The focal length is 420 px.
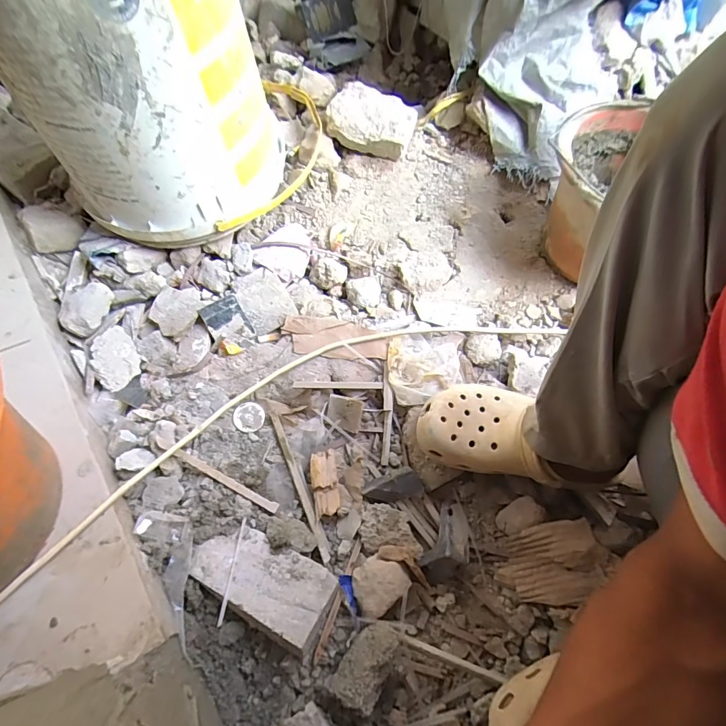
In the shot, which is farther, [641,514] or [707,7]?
[707,7]

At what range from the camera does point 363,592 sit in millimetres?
449

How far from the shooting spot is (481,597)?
47.7 cm

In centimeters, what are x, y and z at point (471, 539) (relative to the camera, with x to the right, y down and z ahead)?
(13.0, 21.1, 49.8)

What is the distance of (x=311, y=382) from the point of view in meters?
0.536

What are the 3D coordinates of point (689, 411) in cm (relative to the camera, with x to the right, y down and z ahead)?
(17.9, 2.6, 22.8)

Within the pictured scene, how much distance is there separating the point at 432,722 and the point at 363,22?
41.61 inches

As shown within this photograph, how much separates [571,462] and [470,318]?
249 millimetres

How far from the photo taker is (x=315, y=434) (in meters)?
0.525

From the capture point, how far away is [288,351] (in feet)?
1.889

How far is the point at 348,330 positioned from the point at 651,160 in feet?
1.358

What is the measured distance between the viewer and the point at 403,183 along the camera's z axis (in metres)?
0.672

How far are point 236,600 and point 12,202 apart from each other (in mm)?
717

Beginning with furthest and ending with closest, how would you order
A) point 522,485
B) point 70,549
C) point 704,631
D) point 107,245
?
point 107,245 > point 522,485 > point 70,549 > point 704,631

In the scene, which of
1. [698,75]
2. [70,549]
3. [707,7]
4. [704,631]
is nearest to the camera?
[698,75]

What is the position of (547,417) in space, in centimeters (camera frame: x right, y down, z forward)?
(18.4, 5.5, 41.5)

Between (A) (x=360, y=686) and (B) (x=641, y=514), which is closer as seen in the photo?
(A) (x=360, y=686)

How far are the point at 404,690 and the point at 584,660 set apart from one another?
0.256 metres

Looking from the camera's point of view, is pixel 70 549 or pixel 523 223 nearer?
pixel 70 549

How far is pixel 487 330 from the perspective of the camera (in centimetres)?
58.6

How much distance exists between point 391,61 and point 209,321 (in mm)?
619

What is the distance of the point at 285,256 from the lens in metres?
0.616

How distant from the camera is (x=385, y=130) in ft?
2.125
